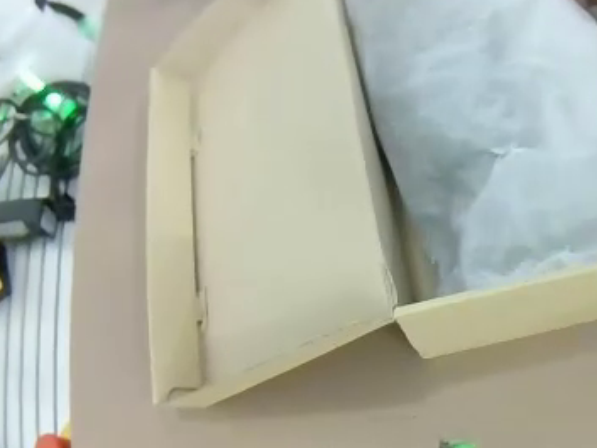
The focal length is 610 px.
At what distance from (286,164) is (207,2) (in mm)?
341

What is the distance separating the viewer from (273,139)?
467 millimetres

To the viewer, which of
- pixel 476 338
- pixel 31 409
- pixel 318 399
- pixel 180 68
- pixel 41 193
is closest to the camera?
pixel 476 338

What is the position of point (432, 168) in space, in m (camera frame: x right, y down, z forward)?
(0.091, -0.039, 0.414)

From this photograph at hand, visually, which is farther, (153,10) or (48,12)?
(48,12)

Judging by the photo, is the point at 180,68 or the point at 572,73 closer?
the point at 572,73

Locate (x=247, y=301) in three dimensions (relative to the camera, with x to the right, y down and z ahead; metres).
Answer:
(-0.038, 0.057, 0.453)

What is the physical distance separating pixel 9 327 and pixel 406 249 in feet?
1.927

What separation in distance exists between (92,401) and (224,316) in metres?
0.156

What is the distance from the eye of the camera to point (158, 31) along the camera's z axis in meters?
0.693

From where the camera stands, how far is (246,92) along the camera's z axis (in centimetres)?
52.3

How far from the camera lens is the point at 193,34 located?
0.571 m

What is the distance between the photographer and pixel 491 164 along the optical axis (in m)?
0.366

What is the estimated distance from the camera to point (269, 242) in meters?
0.441

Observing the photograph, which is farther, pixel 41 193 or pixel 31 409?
pixel 41 193

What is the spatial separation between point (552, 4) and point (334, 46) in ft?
0.522

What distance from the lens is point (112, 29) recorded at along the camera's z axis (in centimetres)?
73.0

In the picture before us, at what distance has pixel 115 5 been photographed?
2.461ft

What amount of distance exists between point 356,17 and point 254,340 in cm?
27.6

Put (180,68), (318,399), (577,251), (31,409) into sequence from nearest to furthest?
(577,251) → (318,399) → (180,68) → (31,409)

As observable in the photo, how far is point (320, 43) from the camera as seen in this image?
0.446 m

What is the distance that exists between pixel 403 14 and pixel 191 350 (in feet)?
1.048

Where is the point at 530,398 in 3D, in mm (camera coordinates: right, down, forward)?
(160, 121, 394)
